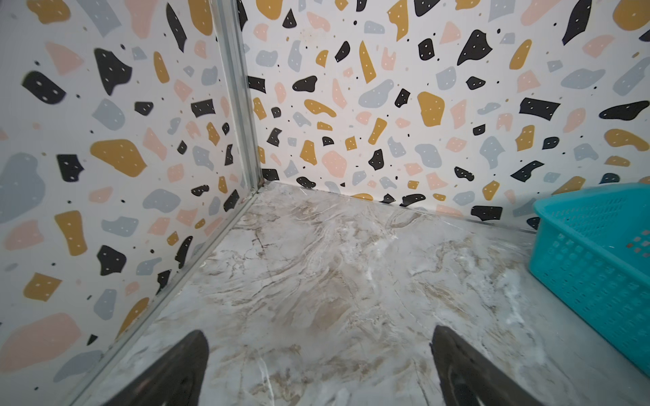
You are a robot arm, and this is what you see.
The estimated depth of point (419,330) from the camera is 29.3 cm.
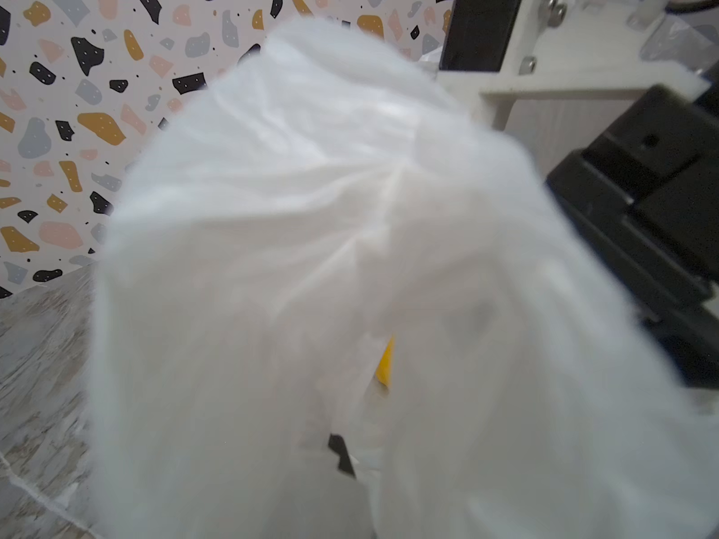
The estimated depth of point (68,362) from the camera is 34.4 cm.
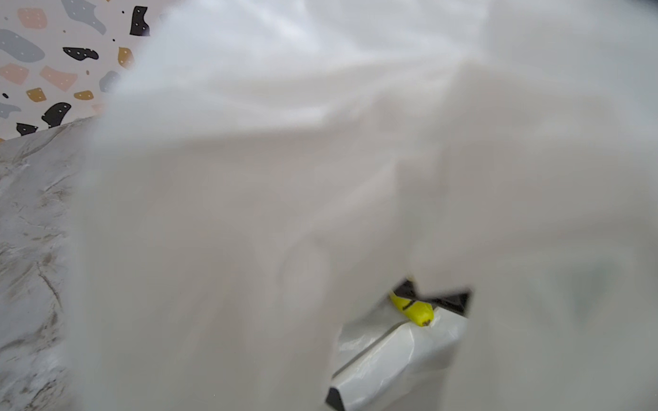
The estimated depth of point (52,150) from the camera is 46.6 cm.
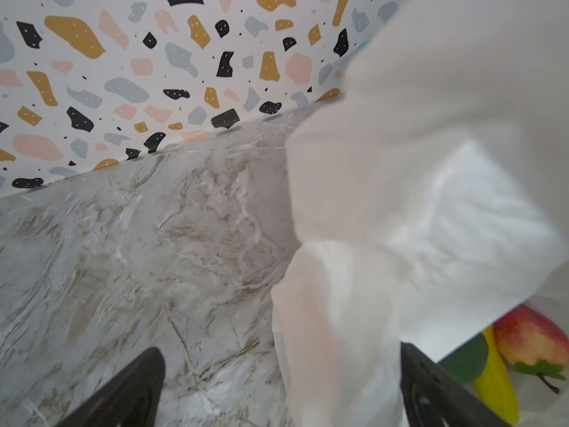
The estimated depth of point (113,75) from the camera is 38.9 cm.
